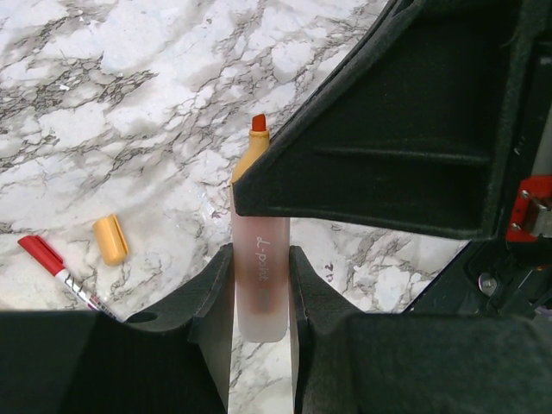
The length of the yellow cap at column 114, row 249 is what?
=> Estimated 1.7 in.
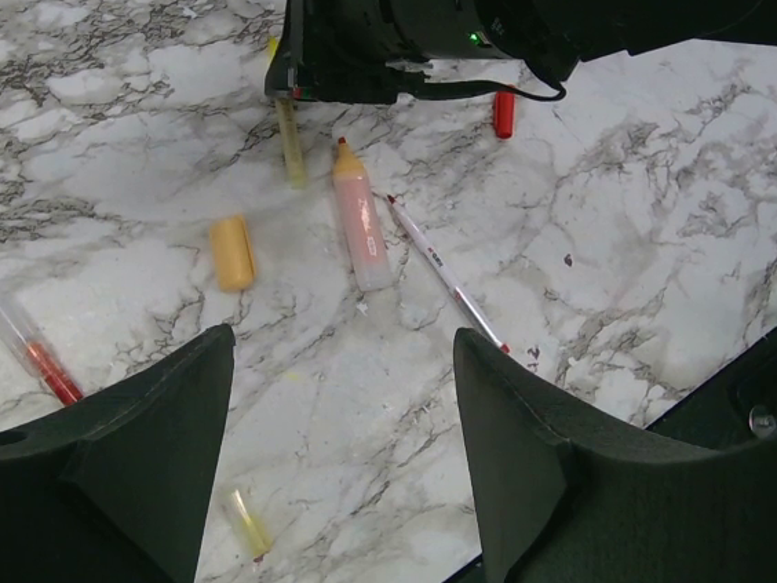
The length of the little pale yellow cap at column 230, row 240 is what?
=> Estimated 1.7 in.
